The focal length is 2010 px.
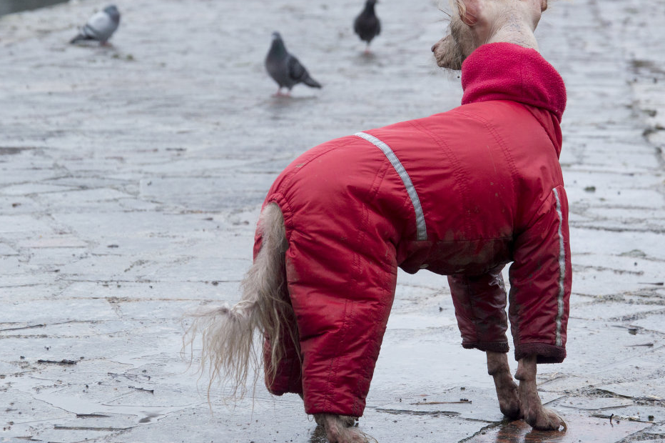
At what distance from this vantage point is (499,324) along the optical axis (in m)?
6.07

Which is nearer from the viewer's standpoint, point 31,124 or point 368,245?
point 368,245

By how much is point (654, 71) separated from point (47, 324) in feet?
43.0

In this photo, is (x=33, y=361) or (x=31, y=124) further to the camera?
(x=31, y=124)

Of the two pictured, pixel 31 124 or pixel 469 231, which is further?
pixel 31 124

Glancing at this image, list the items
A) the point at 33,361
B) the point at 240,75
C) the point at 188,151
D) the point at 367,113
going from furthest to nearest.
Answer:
the point at 240,75 > the point at 367,113 > the point at 188,151 > the point at 33,361

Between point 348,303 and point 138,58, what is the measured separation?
1711cm

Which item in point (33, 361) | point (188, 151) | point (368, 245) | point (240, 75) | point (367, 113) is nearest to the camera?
point (368, 245)

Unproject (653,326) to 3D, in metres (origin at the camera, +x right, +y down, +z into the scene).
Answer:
(1.18, 0.38, 7.40)

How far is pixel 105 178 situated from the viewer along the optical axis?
1183 centimetres

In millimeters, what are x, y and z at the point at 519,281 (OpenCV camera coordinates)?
(519, 165, 5590)

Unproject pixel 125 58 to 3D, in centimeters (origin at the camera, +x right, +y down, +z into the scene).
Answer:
(-228, -179, 2207)

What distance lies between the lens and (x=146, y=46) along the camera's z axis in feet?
79.1

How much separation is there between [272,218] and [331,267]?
10.5 inches

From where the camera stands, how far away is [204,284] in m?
8.29

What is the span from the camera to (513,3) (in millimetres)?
6201

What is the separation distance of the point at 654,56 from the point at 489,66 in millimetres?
15925

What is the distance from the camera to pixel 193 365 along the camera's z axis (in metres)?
6.70

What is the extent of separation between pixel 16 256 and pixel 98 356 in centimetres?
229

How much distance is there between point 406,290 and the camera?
27.3 feet

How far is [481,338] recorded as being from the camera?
20.0ft

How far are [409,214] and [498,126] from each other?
46 centimetres

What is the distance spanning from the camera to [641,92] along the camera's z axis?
688 inches
